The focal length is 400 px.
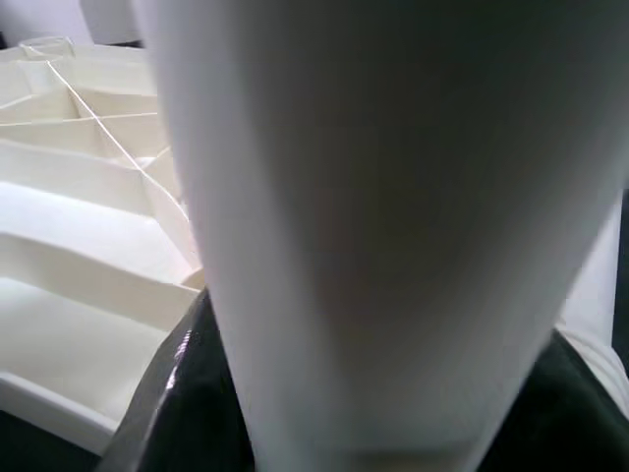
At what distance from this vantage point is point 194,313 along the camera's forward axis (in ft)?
0.22

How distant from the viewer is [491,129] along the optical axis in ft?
0.14

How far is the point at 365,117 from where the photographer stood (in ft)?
0.14

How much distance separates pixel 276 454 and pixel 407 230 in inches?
1.58

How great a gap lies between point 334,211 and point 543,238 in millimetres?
27

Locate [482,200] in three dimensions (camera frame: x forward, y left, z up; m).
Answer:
(0.046, -0.019, 0.003)

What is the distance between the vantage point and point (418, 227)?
4.7 centimetres

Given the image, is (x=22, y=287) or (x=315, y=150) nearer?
(x=315, y=150)

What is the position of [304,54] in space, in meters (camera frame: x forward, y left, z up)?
(0.043, 0.001, 0.019)

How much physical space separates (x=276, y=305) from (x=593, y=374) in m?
0.05

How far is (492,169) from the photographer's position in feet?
0.15

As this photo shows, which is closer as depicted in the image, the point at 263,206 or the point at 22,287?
the point at 263,206

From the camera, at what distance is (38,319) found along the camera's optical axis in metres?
0.16

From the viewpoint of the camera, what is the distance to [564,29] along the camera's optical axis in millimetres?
39

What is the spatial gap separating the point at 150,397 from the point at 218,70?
0.04 m

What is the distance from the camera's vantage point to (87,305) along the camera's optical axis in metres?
0.17

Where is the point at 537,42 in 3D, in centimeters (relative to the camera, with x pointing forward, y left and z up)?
(4.0, -2.2, 1.9)

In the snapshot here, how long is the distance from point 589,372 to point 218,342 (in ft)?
0.18

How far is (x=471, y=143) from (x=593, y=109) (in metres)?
0.01

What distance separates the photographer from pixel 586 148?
0.05 meters
